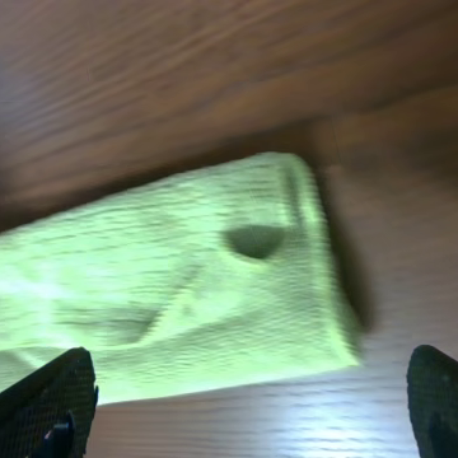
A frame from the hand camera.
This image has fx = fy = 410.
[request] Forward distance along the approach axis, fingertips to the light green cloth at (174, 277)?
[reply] 91 mm
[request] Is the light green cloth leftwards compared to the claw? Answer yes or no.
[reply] yes
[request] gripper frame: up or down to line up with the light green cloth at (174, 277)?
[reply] down
